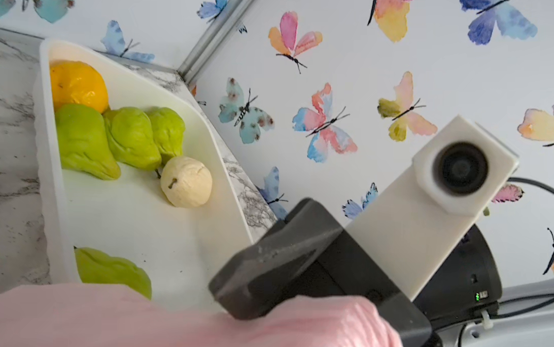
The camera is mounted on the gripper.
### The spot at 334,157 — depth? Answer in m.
Approx. 0.760 meters.

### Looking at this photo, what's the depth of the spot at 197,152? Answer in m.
Approx. 0.570 meters.

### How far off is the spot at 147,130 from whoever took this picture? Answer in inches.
Approx. 18.1 inches.

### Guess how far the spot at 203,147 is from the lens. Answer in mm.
Approx. 572 millimeters.

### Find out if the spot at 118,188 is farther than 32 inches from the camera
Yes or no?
No.

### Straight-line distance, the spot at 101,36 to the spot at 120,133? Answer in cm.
Approx. 27.0 centimeters.

